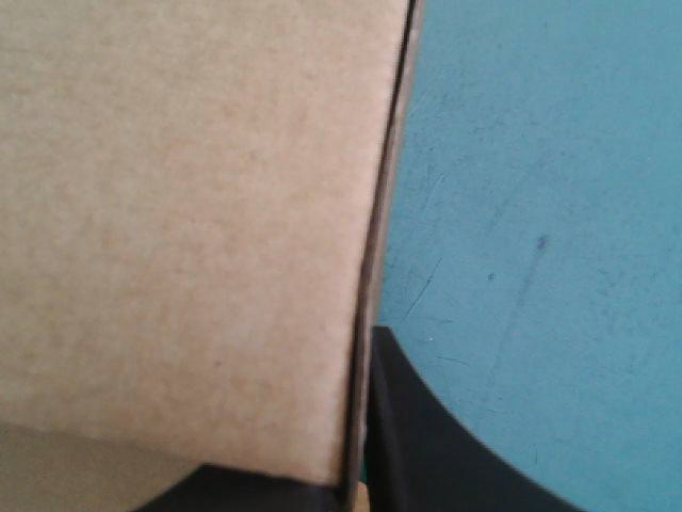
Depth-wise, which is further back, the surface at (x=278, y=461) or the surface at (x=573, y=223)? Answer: Looks like the surface at (x=573, y=223).
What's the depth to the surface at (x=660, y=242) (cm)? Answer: I'd estimate 32.3 cm.
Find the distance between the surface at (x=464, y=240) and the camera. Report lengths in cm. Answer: The camera is 32.3 cm from the surface at (x=464, y=240).
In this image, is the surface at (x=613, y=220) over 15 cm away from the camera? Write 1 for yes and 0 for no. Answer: 1
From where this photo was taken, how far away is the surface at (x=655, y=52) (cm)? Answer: 35.0 cm, roughly.
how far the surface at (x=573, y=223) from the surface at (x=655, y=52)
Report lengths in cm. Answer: About 13.2 cm, straight-line.
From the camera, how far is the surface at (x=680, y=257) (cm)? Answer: Maybe 32.1 cm.
